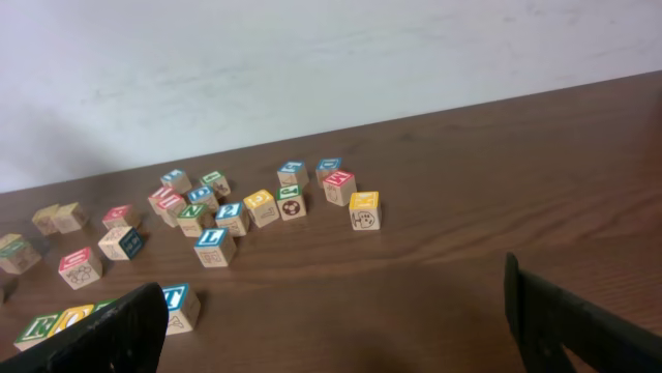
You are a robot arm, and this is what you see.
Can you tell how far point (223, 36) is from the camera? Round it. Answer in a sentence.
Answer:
It's 0.54 metres away.
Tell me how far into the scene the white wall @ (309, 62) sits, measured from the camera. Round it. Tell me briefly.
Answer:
Looks like 0.56 metres.
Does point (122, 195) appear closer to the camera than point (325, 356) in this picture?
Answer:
Nope.
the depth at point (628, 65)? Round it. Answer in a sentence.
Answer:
It's roughly 0.56 metres from the lens.
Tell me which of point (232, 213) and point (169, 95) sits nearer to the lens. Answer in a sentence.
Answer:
It looks like point (232, 213) is nearer.
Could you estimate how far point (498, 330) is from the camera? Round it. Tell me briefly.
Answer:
0.25 metres, roughly.
